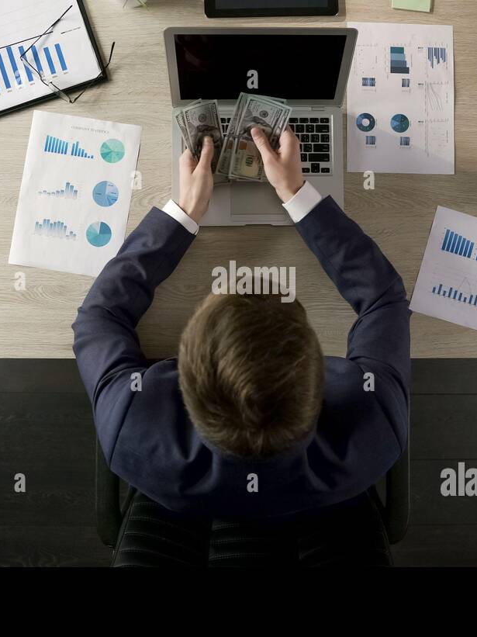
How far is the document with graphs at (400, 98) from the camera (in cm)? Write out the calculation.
Edges: (400, 24), (400, 173)
Physical size ≈ 31.6 cm
Apparent size = 173 - 24 = 149 px
Focal length ≈ 570 px
Distance = focal length × physical size / apparent size = 570 × 31.6 / 149 = 120.9 cm
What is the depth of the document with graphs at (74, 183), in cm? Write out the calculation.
Edges: (88, 118), (63, 272)
Physical size ≈ 32.5 cm
Apparent size = √((88 - 63)² + (272 - 118)²) = 156 px
Distance = focal length × physical size / apparent size = 570 × 32.5 / 156 = 118.8 cm
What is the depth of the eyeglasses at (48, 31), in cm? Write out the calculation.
Edges: (50, 23), (106, 79)
Physical size ≈ 16.5 cm
Apparent size = √((106 - 50)² + (79 - 23)²) = 79 px
Distance = focal length × physical size / apparent size = 570 × 16.5 / 79 = 119.1 cm
